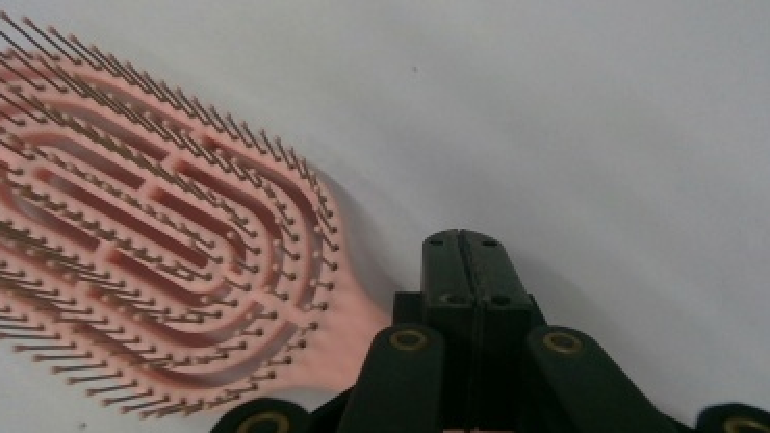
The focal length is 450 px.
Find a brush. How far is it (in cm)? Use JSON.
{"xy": [130, 211], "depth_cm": 12.8}
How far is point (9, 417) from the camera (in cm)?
11.6
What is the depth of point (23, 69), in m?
0.119
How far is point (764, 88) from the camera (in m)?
0.146
